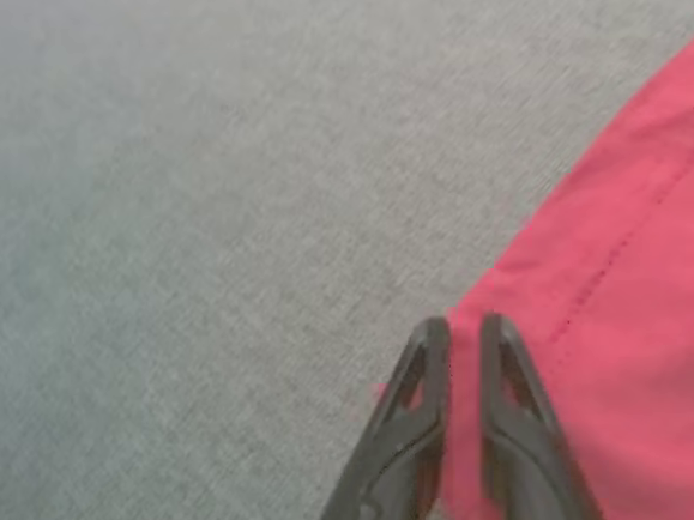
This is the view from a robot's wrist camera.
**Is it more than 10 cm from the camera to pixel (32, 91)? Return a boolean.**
true

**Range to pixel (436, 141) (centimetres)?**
17.8

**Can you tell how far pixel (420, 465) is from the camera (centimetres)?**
7.3

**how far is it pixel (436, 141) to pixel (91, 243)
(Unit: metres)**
0.118

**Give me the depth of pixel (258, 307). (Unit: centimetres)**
16.6

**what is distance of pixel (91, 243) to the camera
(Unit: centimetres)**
21.1

